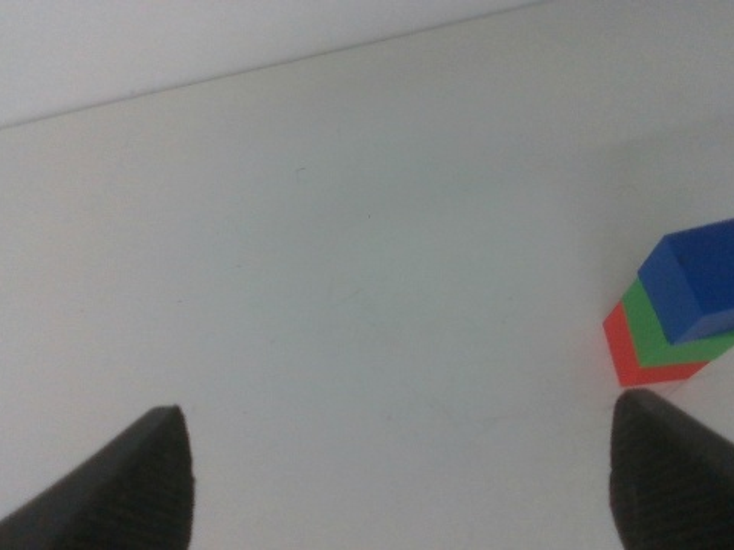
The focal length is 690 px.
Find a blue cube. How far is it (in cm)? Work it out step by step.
Position in the image: (710, 275)
Edges: (689, 230), (733, 329)
Size in pixels = sqrt((733 - 689)^2 + (329 - 230)^2) = 108 px
Actual size ≈ 6.1 cm
Distance = focal length * actual size / size in pixels = 690 * 6.1 / 108 = 39.0 cm
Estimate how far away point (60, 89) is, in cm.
59.2
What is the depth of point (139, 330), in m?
0.536
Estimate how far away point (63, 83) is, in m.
0.587
